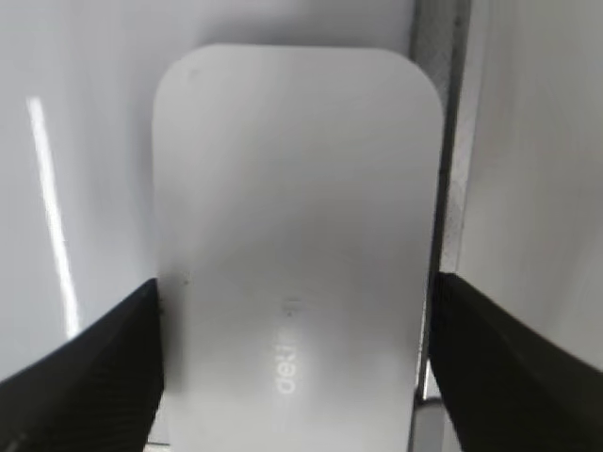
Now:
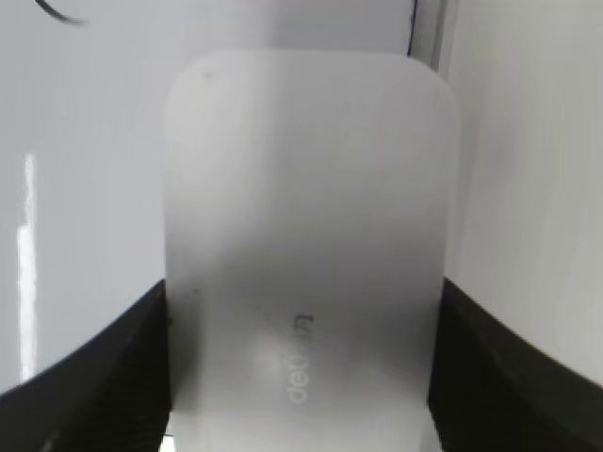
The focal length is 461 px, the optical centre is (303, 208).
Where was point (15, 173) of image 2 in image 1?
out of view
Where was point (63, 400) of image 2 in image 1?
on the gripper
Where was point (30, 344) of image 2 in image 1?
out of view
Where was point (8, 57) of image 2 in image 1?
out of view
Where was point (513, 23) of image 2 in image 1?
out of view
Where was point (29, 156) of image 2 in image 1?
out of view
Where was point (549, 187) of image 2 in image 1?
out of view
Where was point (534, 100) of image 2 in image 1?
out of view
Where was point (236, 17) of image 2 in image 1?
out of view
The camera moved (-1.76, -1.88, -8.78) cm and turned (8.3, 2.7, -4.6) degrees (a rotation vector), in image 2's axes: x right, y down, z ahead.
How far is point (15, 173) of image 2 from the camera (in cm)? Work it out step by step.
In image 1: out of view, so can't triangulate
Estimated depth: about 22.4 cm
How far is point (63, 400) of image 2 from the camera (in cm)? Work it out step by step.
In image 1: it moves with the camera, so can't triangulate
Estimated depth: about 6.8 cm
